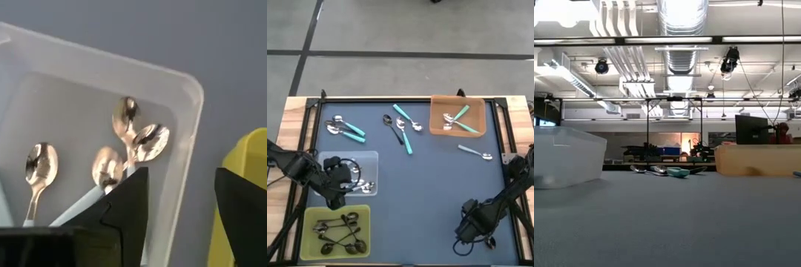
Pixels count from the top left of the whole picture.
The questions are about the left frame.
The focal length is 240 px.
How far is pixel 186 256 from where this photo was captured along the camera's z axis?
0.738ft

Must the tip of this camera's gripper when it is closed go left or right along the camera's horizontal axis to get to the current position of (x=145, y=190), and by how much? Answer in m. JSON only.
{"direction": "left", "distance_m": 0.019}

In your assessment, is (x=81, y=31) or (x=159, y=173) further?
(x=81, y=31)

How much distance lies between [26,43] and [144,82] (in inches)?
4.15

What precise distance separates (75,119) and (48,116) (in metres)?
0.026

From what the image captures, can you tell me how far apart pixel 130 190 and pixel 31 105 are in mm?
205

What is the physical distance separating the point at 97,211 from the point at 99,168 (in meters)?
0.172

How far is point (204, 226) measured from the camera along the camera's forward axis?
23.0 centimetres

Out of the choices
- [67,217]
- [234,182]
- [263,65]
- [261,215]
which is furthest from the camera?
[263,65]

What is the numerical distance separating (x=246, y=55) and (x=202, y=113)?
92mm

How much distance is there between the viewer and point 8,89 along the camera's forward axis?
257mm

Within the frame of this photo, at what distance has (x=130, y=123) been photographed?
24.2 cm

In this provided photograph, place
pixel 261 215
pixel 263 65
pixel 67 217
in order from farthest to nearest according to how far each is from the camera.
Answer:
pixel 263 65, pixel 67 217, pixel 261 215

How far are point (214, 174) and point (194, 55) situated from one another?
5.32 inches

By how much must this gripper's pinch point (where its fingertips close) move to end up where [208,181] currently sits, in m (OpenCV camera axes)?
(0.054, 0.029, 0.131)

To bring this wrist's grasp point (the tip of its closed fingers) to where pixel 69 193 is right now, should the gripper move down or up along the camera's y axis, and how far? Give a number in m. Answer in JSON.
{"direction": "down", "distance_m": 0.037}

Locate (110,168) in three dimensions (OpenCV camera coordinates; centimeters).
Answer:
(-2.2, 3.4, 23.7)

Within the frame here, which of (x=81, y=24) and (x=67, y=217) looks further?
(x=81, y=24)

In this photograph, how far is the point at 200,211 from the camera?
0.233m

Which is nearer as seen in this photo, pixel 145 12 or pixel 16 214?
pixel 16 214

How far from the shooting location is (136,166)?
241mm

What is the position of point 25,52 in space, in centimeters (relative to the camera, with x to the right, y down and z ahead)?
(-9.9, -7.6, 23.6)

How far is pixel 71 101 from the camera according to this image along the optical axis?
25.5 centimetres

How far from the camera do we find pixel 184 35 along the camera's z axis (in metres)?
0.273

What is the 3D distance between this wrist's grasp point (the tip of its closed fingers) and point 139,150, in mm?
128

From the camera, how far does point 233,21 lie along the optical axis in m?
0.277

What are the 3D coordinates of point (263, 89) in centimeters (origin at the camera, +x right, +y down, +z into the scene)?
(14.9, -5.1, 25.9)
